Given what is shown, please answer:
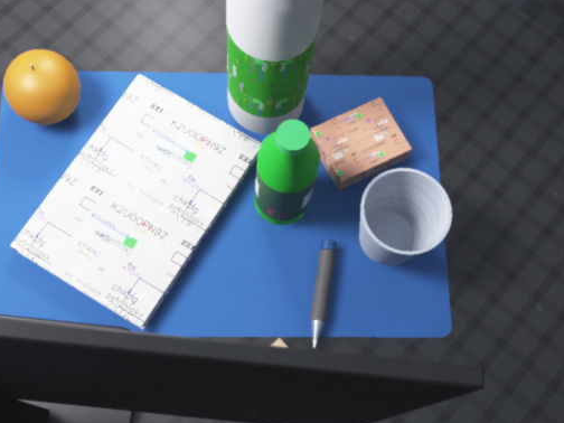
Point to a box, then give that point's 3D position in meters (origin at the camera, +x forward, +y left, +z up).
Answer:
(359,143), at (0.807, -0.086, 0.074)

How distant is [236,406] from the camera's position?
46.8 centimetres

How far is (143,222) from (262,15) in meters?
0.26

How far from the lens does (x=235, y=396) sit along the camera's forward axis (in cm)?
40.2

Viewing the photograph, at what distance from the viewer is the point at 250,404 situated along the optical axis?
0.44 metres

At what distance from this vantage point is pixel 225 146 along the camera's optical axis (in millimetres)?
804

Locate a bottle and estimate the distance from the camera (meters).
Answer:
[285, 174], 0.679 meters

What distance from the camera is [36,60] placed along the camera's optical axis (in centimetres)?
76.4

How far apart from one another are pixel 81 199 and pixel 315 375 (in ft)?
1.79

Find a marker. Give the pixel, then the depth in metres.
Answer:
(322, 288), 0.758 metres

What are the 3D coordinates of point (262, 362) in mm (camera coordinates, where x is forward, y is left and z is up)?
(271, 7, -57)

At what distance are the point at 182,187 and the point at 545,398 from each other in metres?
0.44

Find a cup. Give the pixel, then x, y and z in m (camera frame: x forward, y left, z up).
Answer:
(403,216), at (0.803, -0.134, -0.006)

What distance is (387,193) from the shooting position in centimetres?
76.7

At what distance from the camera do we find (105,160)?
79.0 centimetres

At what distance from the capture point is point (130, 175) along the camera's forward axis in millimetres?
786

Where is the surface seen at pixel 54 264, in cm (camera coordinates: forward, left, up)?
(74.7, 23.8, -5.5)
